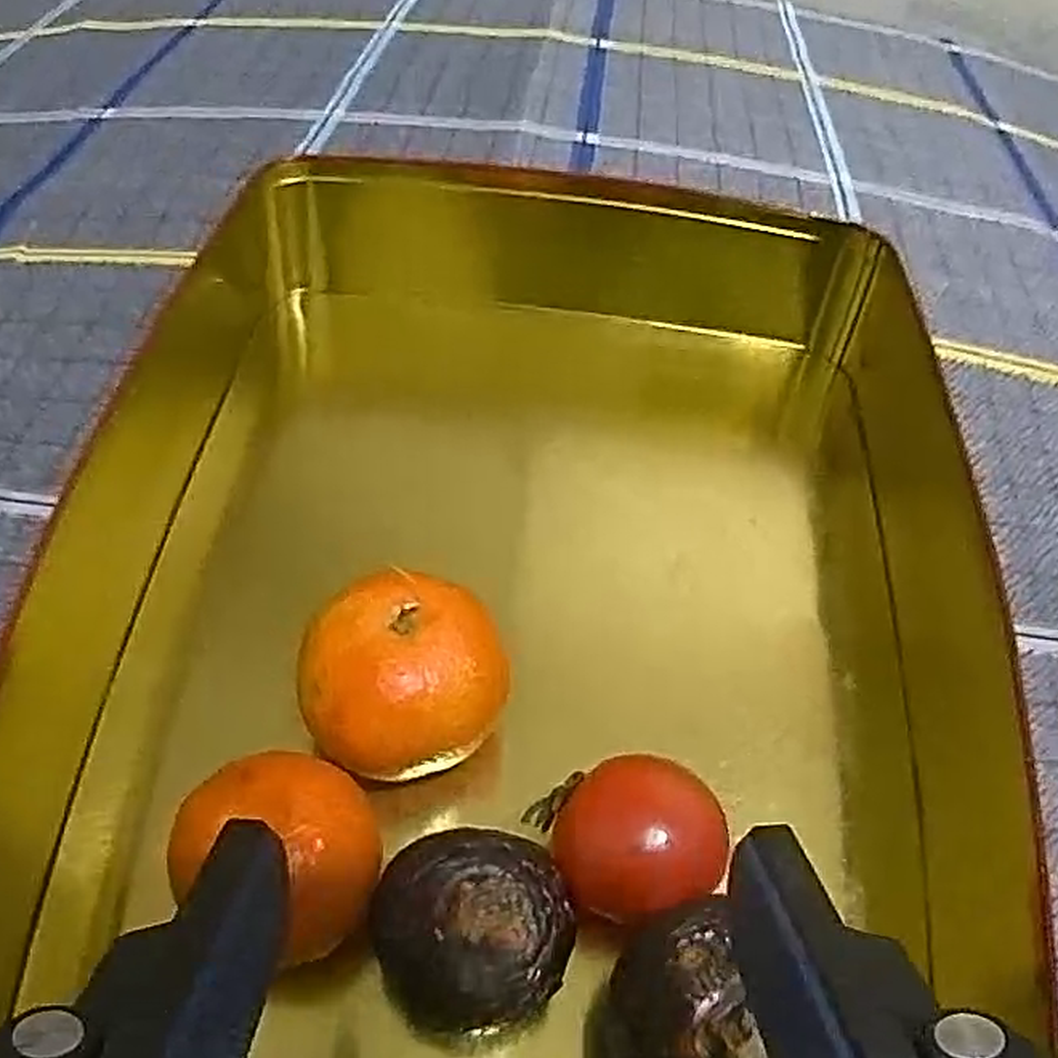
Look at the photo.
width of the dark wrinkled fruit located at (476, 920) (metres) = 0.03
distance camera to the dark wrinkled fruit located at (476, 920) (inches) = 6
